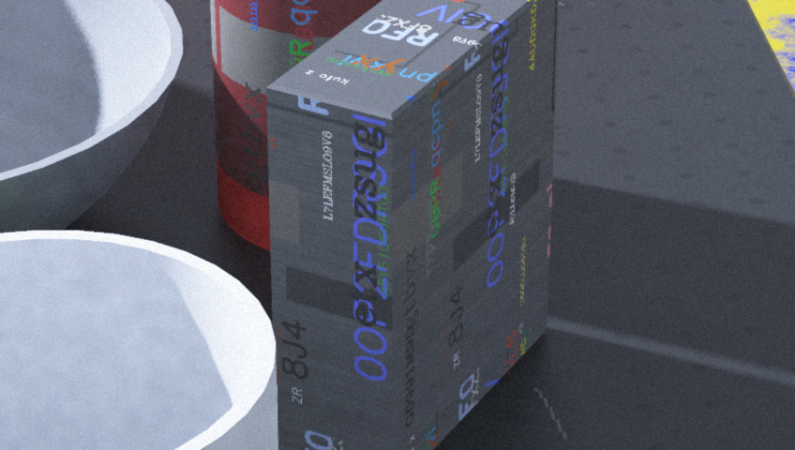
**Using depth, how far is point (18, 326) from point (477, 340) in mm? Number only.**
119

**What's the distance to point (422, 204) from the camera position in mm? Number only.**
518

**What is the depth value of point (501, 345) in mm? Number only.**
574

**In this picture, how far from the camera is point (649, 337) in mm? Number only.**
596

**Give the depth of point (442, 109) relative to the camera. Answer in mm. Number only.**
515

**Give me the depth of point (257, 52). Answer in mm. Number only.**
604

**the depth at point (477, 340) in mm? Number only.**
561

